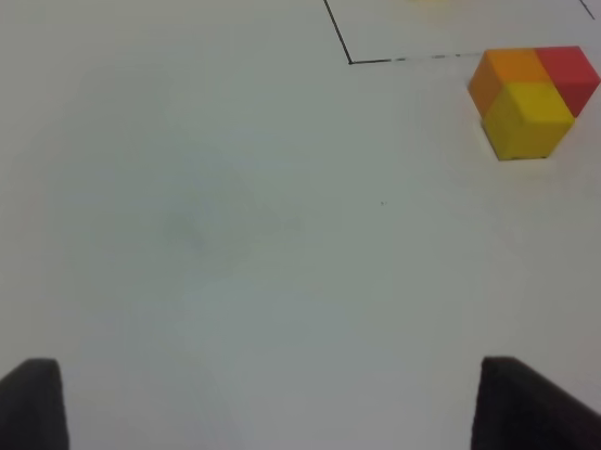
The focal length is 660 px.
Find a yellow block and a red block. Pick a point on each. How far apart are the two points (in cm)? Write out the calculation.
Yellow block: at (527, 119), depth ≈ 45.6 cm
Red block: at (568, 67), depth ≈ 49.3 cm
Gap in the image plane ≈ 6.3 cm
Depth gap = 49.3 - 45.6 = 3.7 cm
Distance = √(gap in the image plane² + depth gap²) = √(6.3² + 3.7²) = 7.3 cm
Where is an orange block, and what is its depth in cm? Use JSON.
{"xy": [503, 65], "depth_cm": 49.4}
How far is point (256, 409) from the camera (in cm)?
35.5
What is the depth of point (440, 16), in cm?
59.0
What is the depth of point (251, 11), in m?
0.571
